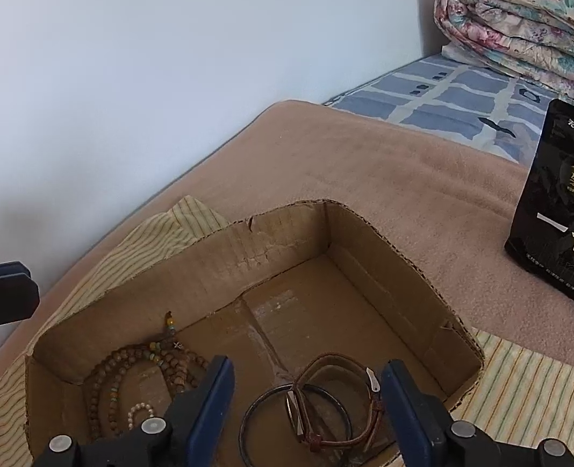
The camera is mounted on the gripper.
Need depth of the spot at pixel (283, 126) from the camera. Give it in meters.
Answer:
~0.475m
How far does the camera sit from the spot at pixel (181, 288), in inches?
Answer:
~9.1in
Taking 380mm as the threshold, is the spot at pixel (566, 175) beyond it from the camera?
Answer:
no
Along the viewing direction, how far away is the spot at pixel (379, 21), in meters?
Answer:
~0.644m
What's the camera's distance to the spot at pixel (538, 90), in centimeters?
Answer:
~62.8cm
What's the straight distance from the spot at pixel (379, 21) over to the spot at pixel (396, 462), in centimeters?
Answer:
~82.1cm
